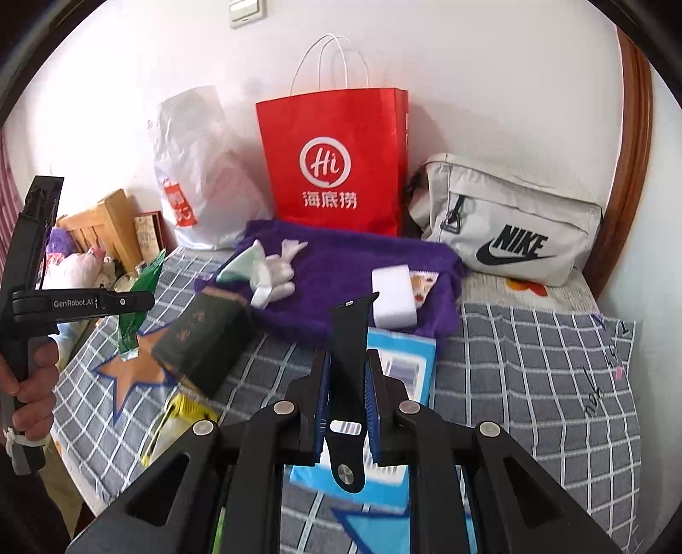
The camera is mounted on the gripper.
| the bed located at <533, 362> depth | 263 mm |
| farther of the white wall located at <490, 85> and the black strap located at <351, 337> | the white wall |
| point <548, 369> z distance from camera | 251 mm |
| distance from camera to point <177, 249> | 518 mm |
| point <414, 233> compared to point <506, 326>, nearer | point <506, 326> |
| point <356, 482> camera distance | 89 mm |
